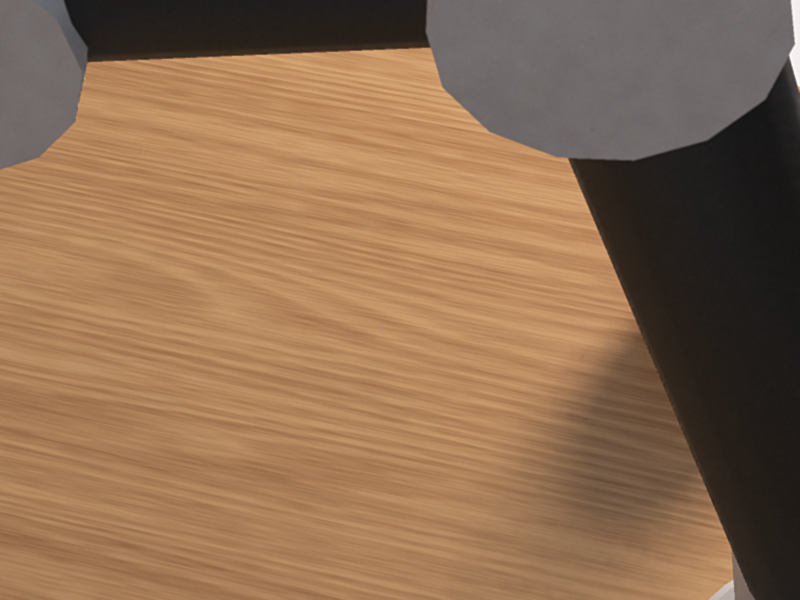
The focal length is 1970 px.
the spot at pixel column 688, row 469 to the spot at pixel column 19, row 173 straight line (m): 0.37
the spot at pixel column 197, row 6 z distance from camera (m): 0.49
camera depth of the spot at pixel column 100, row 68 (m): 1.04
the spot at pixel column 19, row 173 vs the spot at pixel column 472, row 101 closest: spot at pixel column 472, row 101
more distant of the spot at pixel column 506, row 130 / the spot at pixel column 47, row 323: spot at pixel column 47, row 323
